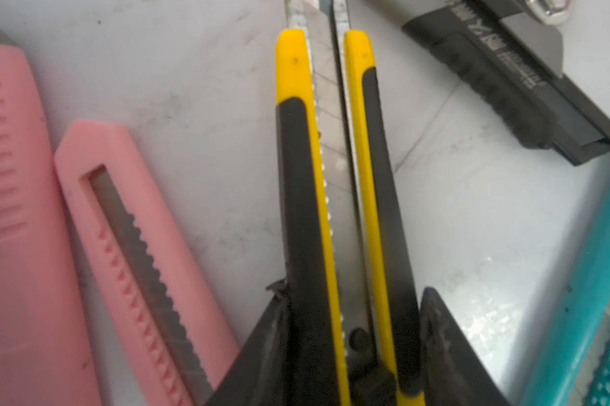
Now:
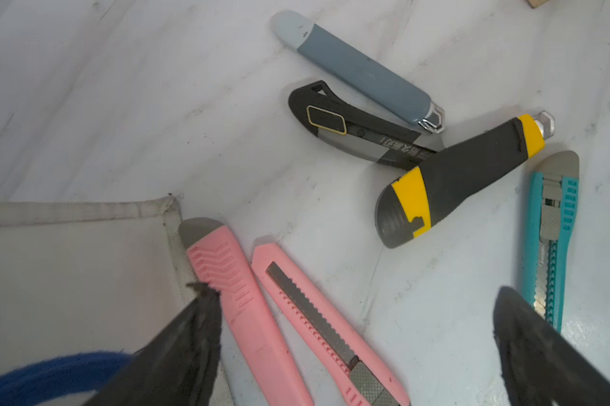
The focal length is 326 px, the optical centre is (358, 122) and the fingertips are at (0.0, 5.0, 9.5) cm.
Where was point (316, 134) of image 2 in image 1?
out of view
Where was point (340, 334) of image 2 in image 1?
[200, 356]
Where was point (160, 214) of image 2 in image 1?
out of view
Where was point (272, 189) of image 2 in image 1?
[158, 12]
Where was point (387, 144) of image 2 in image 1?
out of view
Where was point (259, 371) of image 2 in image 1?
[3, 398]
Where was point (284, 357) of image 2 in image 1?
[73, 376]
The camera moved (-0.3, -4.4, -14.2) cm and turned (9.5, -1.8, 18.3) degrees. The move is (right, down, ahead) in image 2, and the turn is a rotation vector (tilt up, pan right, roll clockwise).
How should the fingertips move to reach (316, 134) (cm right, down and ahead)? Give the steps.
Match in image 1: out of view, so can't triangulate
Depth: about 25.3 cm
Right of the camera = (x - centre x) * depth / focal length = (316 - 358) * 25.3 / 326 = -3.3 cm
Down from the camera = (y - centre y) * depth / focal length = (134 - 122) * 25.3 / 326 = 0.9 cm
From the fingertips = (right, down, depth) - fingertips = (-3.3, 0.9, 25.3) - (0.0, 5.0, 9.5) = (-3.3, -4.1, 15.8) cm
If I closed now, would that point be between the fingertips? no
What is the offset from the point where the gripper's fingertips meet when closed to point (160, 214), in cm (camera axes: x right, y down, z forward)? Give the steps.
Match in image 1: out of view, so can't triangulate
Depth: about 25.6 cm
Right of the camera: about -15.6 cm
Down from the camera: about 6.8 cm
From the fingertips = (right, down, depth) - fingertips = (-15.6, 6.8, 25.6) - (0.0, 5.0, 9.5) = (-15.6, 1.8, 16.1) cm
If I closed now, would that point be between the fingertips? no
